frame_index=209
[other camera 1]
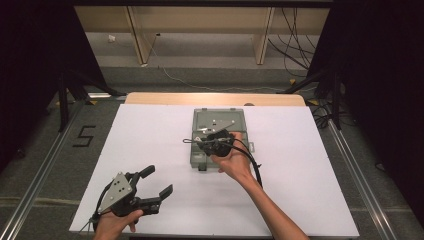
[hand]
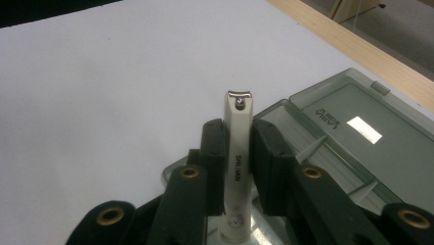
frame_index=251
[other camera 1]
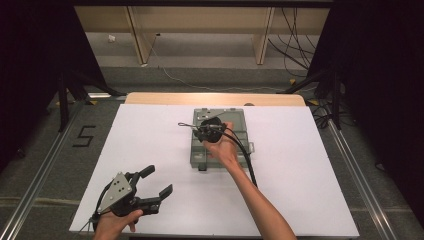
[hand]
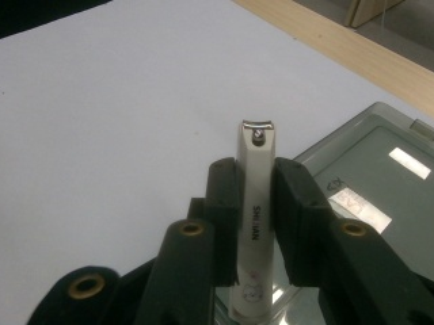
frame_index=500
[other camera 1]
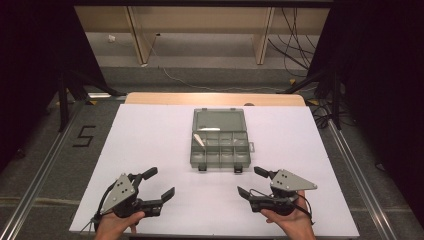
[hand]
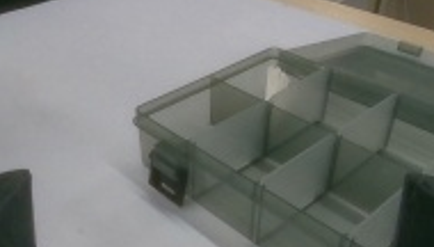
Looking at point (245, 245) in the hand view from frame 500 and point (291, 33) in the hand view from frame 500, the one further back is point (291, 33) in the hand view from frame 500.
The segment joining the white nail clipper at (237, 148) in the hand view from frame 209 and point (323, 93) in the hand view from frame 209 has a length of 201 millimeters.
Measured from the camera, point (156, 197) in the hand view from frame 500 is 288 millimeters away.
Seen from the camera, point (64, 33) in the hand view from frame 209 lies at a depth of 306 millimeters.
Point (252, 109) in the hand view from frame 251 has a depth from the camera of 254 millimeters.
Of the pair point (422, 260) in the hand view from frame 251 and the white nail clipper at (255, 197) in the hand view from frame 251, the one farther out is point (422, 260) in the hand view from frame 251.
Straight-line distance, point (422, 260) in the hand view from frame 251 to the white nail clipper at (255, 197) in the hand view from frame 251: 153 millimeters.
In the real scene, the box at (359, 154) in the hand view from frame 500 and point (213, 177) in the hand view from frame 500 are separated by 79 millimeters, point to point.
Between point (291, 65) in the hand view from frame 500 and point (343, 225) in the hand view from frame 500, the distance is 132 millimeters.
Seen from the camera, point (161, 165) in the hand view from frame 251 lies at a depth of 221 millimeters.
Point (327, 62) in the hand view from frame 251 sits 290 millimeters from the camera.
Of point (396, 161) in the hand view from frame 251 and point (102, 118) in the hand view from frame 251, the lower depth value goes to point (396, 161) in the hand view from frame 251.
